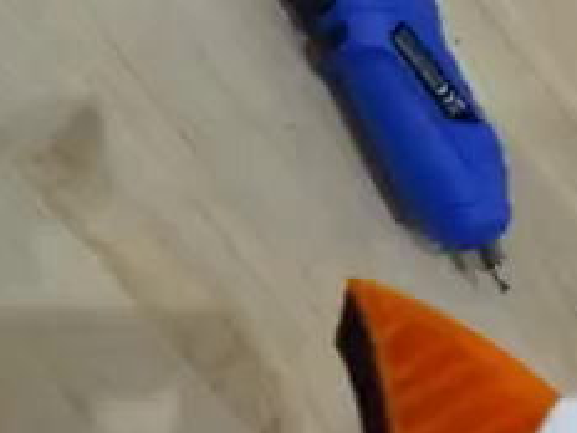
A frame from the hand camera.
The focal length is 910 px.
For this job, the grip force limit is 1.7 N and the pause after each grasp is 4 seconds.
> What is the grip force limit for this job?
The grip force limit is 1.7 N.
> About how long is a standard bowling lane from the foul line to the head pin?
About 18 metres (60 feet)
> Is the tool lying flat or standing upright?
Lying flat
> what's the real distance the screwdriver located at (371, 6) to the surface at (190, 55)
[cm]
~7.2 cm.
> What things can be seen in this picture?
A blue power tool and part of an orange gripper finger are in view over a pale wooden surface.
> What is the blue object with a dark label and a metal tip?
It looks like a powered screwdriver.
